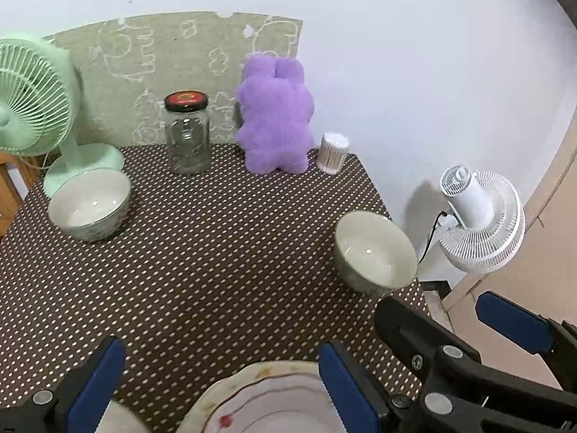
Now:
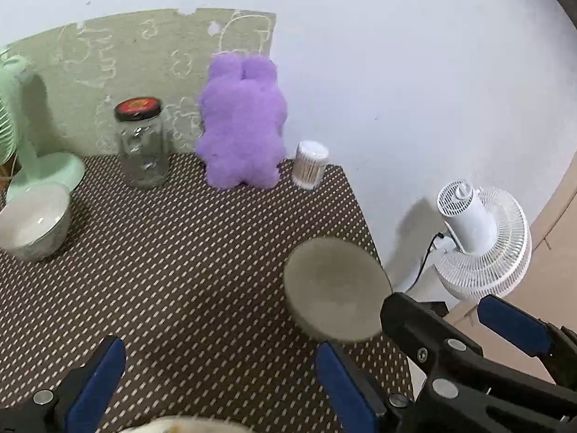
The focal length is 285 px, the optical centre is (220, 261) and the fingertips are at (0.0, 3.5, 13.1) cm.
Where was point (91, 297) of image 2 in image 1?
[155, 273]
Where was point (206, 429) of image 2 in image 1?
[291, 368]
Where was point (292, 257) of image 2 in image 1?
[336, 228]
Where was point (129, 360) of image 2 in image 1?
[199, 327]
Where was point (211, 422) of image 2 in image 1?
[293, 362]
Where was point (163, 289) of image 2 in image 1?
[219, 265]
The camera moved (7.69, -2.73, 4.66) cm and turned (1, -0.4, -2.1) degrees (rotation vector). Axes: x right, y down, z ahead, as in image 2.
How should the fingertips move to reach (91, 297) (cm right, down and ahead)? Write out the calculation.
Same point in image 1: (155, 273)
Lens distortion: too large to triangulate
Depth ≈ 32.0 cm
Right of the camera ≈ -15.6 cm
Down from the camera ≈ 4.4 cm
From the fingertips = (right, down, depth) − fingertips = (-15.6, 4.4, 32.0) − (0.0, 3.5, 13.1) = (-15.6, 0.9, 18.9) cm
Between the fingers? no
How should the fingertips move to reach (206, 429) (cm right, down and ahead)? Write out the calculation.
Same point in image 1: (291, 368)
Lens distortion: too large to triangulate
Depth ≈ 20.0 cm
Right of the camera ≈ -1.1 cm
Down from the camera ≈ 13.4 cm
From the fingertips = (right, down, depth) − fingertips = (-1.1, 13.4, 20.0) − (0.0, 3.5, 13.1) = (-1.1, 9.9, 6.9) cm
Between the fingers? no
